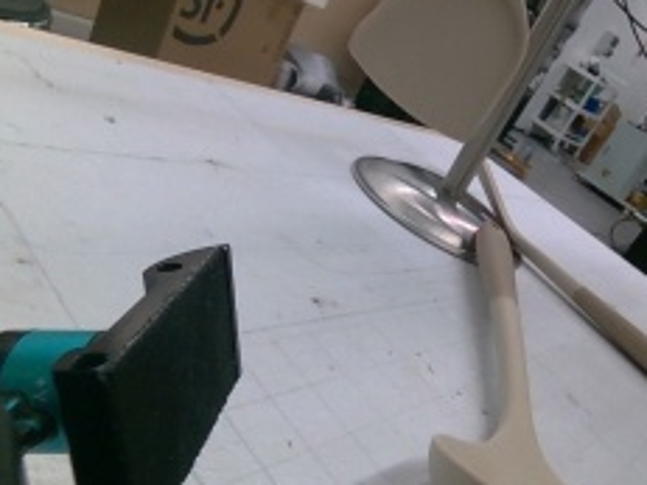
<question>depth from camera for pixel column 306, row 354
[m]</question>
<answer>around 0.24 meters</answer>
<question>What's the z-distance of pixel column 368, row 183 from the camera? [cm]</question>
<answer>around 43 centimeters</answer>
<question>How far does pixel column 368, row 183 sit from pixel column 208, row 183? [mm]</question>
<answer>around 141 millimeters</answer>
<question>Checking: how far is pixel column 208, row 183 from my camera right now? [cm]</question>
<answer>around 33 centimeters</answer>
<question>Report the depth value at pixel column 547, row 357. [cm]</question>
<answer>around 33 centimeters</answer>
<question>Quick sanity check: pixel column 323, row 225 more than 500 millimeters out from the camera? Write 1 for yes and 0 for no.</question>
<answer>0</answer>
